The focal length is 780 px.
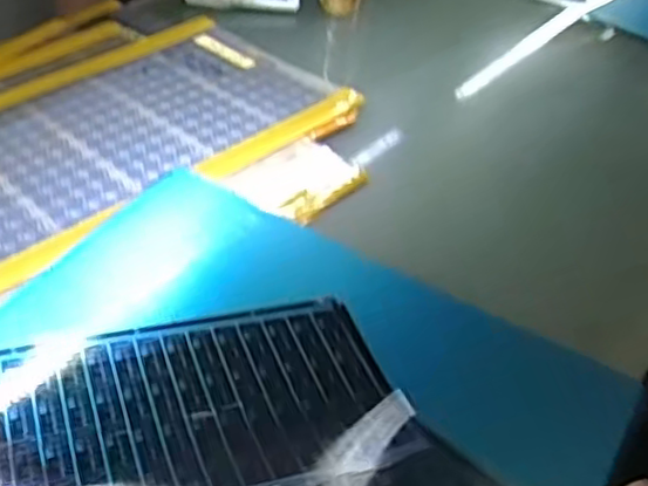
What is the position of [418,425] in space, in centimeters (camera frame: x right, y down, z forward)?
(6.3, 13.0, 58.6)

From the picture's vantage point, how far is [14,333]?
59.3 cm

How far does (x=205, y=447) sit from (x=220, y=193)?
287 mm

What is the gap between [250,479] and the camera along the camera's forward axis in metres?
0.53

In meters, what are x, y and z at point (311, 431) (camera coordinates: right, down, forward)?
(-0.012, 0.136, 0.574)

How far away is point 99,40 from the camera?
94.2cm

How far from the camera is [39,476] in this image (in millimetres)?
506

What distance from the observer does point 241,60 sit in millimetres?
951

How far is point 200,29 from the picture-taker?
3.232ft

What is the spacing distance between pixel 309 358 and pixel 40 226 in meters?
0.27

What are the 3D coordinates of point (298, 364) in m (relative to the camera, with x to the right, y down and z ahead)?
(-0.023, 0.096, 0.623)

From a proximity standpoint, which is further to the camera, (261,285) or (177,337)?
(261,285)

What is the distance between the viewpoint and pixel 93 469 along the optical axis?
519 millimetres

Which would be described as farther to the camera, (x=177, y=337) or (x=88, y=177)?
(x=88, y=177)

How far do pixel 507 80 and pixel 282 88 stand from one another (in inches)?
19.04

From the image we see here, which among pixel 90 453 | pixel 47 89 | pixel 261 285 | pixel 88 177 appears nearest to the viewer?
pixel 90 453

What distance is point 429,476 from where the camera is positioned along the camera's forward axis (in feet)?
1.72

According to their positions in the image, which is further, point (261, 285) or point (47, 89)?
point (47, 89)

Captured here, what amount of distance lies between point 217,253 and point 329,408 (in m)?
0.18

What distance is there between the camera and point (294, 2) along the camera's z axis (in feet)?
3.44

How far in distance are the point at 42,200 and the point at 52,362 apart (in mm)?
200

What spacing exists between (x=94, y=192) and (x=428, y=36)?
2.556ft

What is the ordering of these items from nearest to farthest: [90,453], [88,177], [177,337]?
[90,453] < [177,337] < [88,177]
